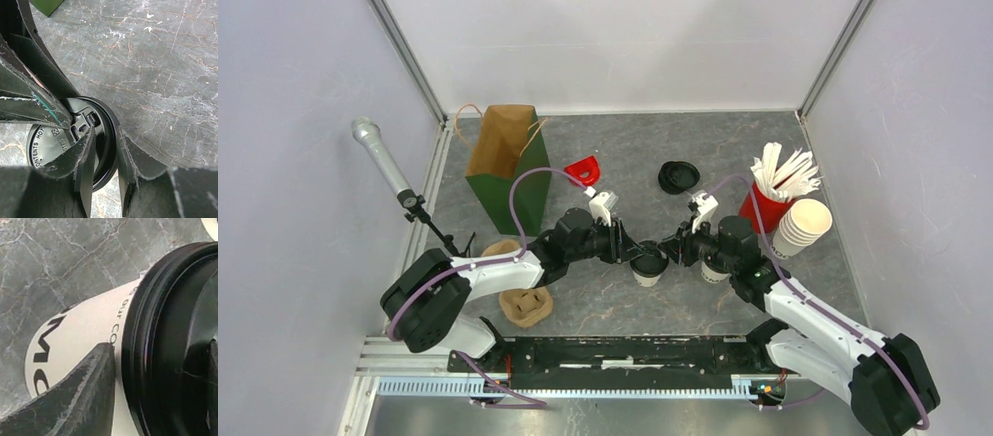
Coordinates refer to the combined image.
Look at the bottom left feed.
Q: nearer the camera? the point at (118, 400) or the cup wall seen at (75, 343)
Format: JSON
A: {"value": "point at (118, 400)"}
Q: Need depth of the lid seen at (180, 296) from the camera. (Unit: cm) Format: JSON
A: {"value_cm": 13.8}
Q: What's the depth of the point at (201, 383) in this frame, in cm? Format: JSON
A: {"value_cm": 13.8}
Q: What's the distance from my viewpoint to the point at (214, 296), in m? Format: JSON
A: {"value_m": 0.141}
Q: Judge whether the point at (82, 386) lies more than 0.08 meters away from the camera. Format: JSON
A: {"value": true}
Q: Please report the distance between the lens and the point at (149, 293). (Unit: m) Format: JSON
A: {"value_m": 0.140}
